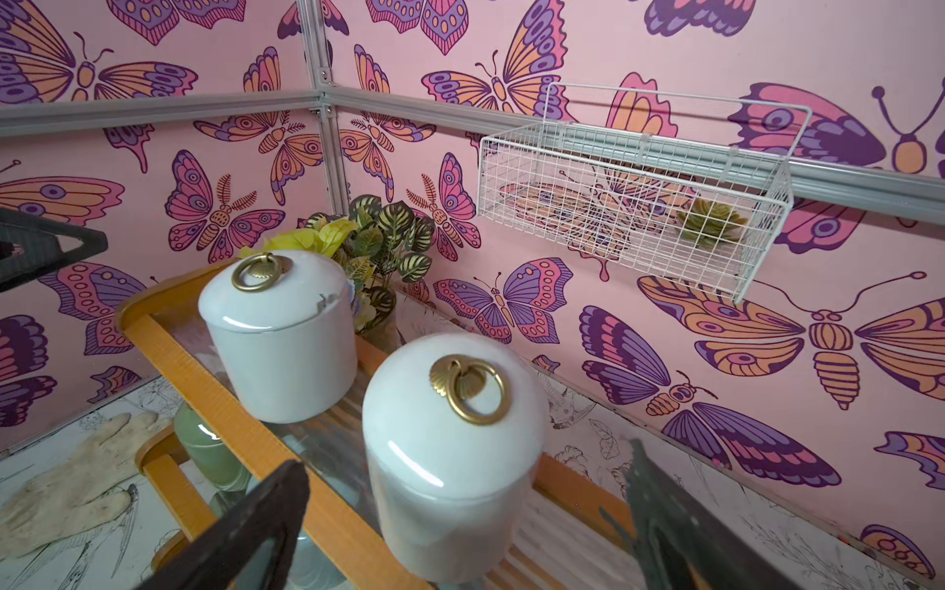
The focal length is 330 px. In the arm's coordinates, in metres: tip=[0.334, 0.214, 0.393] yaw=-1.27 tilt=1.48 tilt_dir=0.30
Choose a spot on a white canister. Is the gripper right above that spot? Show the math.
White canister: pixel (450, 459)
Spot straight below the gripper: (463, 522)
Gap right in the image ~ -0.005 m
Gap up in the image ~ 0.012 m
Image right, in the arm's axes = (cos(yaw), sin(yaw)) = (cos(-1.27), sin(-1.27)) = (0.296, -0.955)
Image up, in the arm's axes = (-sin(yaw), cos(yaw)) = (0.955, 0.296)
Move = gap right * image right + gap up * image up = -0.005 * (0.296, -0.955) + 0.012 * (0.955, 0.296) = (0.010, 0.008) m
Target = tip + move = (0.334, 0.214) + (0.010, 0.008) = (0.344, 0.222) m
Length of the move = sqrt(0.010**2 + 0.008**2) = 0.013 m
Lined up (within 0.02 m)? 0.013 < 0.02, so yes
